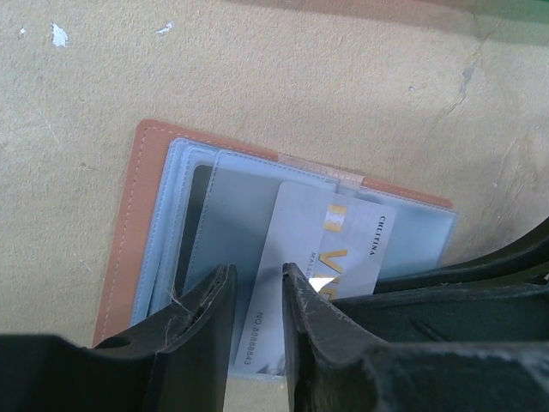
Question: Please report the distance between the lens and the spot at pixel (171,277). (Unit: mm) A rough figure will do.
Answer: Approx. 150 mm

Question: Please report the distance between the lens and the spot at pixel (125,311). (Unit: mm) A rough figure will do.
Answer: Approx. 151 mm

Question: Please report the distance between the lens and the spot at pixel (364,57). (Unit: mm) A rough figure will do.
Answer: Approx. 171 mm

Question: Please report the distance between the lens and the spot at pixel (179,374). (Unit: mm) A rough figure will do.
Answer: Approx. 62 mm

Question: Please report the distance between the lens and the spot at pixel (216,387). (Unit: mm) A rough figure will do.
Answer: Approx. 100 mm

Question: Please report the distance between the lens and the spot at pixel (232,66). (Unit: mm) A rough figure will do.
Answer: Approx. 152 mm

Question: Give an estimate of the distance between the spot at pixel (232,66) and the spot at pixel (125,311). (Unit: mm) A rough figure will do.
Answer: Approx. 110 mm

